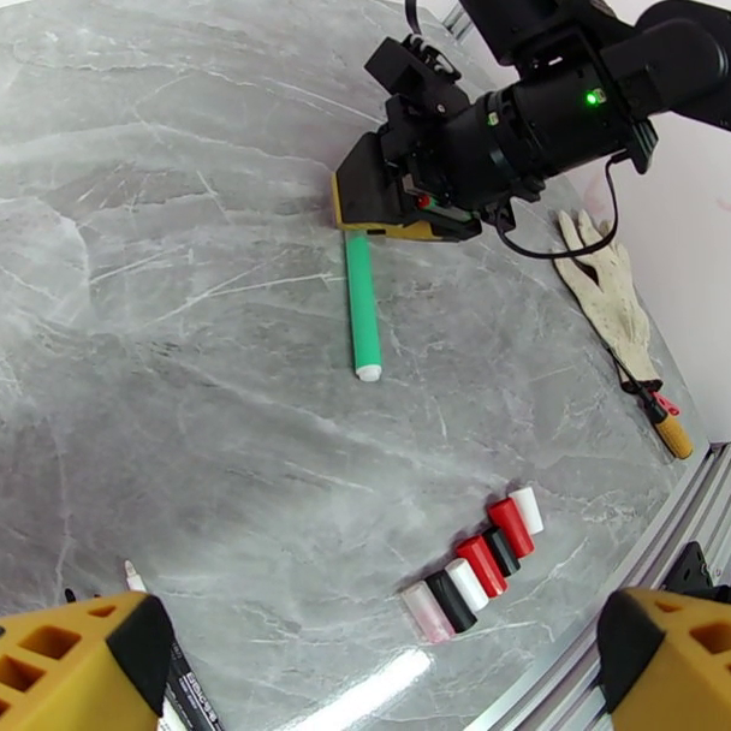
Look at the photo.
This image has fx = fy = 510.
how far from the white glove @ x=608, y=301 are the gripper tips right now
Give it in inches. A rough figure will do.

17 inches

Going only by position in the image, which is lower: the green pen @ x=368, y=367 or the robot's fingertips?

the robot's fingertips

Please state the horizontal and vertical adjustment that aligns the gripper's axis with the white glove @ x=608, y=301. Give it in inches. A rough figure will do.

9 inches right; 2 inches down

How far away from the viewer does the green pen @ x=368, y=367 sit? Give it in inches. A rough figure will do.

12 inches

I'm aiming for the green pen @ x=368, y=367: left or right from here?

left

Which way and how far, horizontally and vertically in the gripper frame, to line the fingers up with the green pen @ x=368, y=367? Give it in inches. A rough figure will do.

1 inch left; 2 inches down

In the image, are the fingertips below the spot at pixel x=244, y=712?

no

